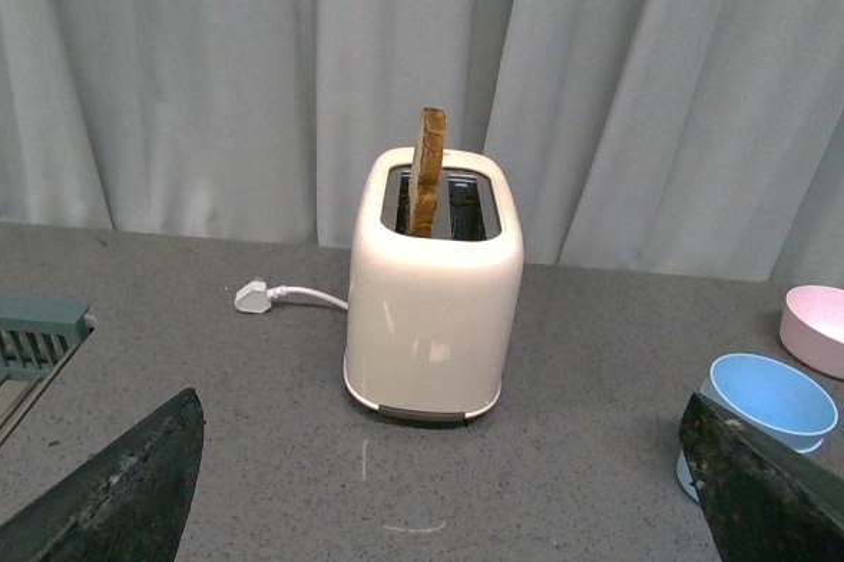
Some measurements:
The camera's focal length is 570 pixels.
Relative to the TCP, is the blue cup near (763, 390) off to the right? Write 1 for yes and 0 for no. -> 1
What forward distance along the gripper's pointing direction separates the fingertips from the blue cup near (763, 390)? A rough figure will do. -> 26 cm
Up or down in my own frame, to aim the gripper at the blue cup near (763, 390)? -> down
